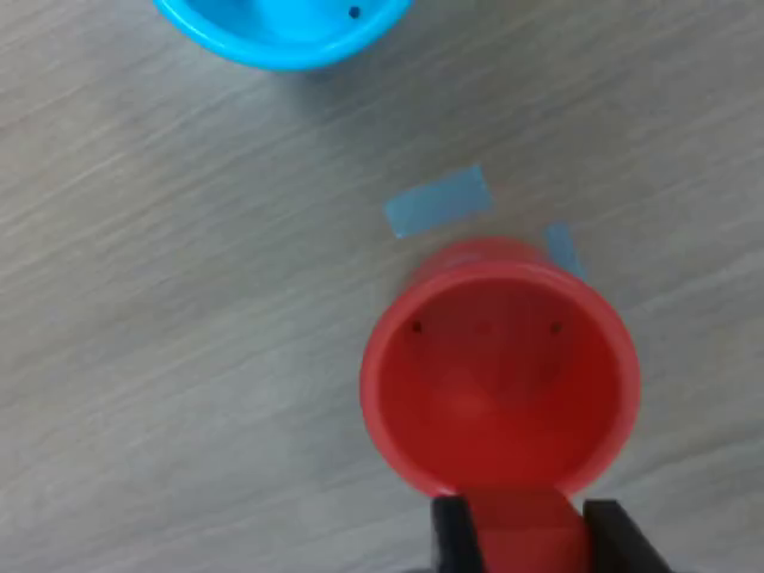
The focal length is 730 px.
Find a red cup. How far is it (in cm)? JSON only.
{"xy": [498, 365], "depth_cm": 32.0}
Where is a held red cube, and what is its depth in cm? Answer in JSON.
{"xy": [524, 533], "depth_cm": 14.7}
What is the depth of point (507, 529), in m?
0.147
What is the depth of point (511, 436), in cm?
29.9
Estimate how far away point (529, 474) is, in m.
0.269
